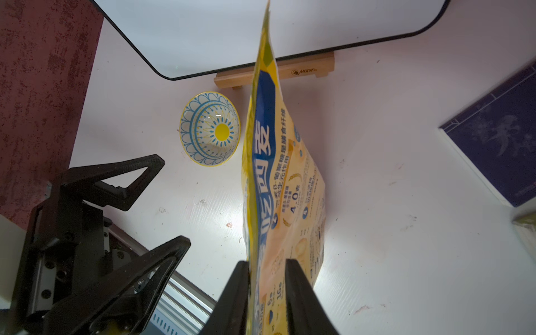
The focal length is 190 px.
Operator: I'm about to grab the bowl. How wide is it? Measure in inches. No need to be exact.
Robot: 4 inches.
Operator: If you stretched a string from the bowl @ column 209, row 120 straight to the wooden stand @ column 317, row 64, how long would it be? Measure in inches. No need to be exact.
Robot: 9 inches.
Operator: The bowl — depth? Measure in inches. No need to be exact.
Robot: 15 inches.
